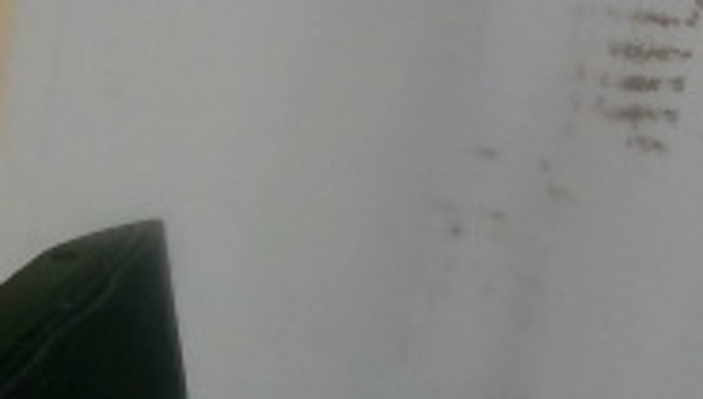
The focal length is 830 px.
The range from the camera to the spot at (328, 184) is 13.0 inches.
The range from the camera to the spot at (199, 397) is 14.0 inches.
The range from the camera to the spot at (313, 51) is 13.0 inches.
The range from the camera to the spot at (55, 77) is 14.6 inches.
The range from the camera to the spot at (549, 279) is 11.9 inches.
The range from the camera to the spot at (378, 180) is 12.7 inches.
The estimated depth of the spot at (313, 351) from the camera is 13.2 inches.
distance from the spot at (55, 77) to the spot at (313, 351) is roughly 6.3 inches
